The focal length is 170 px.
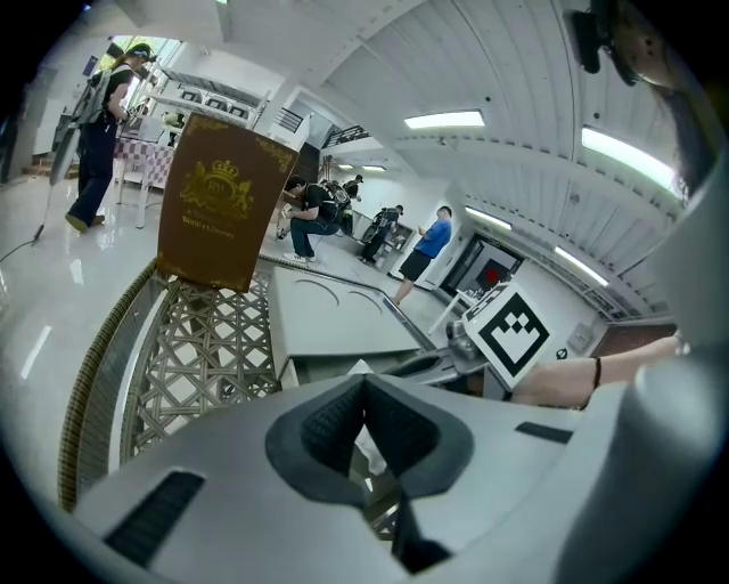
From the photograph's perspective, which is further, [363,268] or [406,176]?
[406,176]

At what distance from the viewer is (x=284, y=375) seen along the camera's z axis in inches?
6.39

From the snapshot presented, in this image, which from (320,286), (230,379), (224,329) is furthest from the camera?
(320,286)

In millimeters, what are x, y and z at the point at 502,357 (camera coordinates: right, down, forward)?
(114, 54, 112)

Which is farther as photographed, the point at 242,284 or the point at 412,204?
the point at 412,204

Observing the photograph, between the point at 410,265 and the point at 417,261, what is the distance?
0.100 meters

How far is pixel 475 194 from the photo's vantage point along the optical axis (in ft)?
10.898

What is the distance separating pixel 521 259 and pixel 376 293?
5.698 meters

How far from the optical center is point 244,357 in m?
0.177

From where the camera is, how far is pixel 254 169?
166 mm

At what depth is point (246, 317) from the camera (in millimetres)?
228

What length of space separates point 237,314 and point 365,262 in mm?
3917

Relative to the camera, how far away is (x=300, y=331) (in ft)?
0.614

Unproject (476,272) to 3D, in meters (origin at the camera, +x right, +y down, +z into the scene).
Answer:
(3.592, -0.595, 4.831)

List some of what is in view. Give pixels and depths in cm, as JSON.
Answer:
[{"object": "upright brown carton", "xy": [222, 200], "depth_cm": 16.8}]

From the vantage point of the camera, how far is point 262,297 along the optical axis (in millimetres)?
284

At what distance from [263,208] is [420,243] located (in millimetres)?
2184

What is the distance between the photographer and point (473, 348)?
136mm
